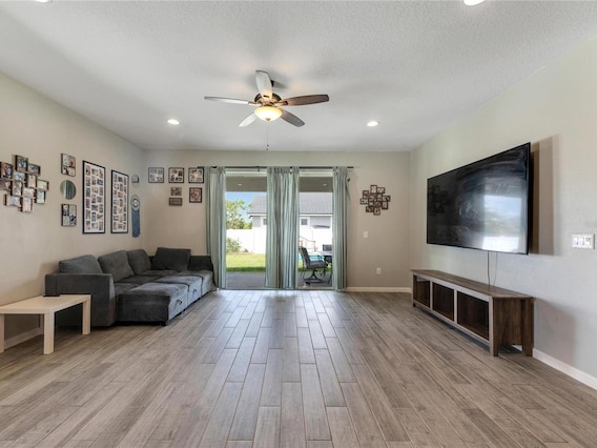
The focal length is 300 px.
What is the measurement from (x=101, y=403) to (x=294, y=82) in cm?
313

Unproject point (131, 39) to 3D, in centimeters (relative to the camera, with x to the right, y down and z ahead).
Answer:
(-131, -144, 228)

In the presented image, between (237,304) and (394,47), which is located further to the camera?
(237,304)

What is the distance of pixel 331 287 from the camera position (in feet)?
19.5

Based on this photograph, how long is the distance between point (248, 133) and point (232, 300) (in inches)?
107

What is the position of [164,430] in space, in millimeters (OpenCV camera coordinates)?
(-804, 1235, 1751)

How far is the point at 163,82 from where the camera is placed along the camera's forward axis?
2970mm

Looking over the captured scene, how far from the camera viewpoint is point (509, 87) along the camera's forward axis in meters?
3.22

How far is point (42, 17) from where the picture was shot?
203cm

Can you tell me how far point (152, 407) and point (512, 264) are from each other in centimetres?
349

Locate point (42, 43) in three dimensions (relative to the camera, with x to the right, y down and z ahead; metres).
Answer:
(-2.07, -1.45, 2.32)

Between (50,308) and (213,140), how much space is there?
332 centimetres

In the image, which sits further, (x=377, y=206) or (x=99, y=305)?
(x=377, y=206)

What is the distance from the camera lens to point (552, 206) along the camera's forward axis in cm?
271

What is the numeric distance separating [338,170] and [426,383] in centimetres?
407

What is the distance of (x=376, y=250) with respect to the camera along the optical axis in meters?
5.89

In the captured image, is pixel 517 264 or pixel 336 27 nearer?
pixel 336 27

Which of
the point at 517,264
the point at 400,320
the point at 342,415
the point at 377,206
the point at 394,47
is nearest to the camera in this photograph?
the point at 342,415

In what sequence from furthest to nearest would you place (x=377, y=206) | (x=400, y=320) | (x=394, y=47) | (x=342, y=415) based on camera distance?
(x=377, y=206) → (x=400, y=320) → (x=394, y=47) → (x=342, y=415)

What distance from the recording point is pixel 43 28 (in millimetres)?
2143

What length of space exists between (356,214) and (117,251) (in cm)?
424

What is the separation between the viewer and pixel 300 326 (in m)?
3.71

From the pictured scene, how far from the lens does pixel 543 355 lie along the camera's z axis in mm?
2803
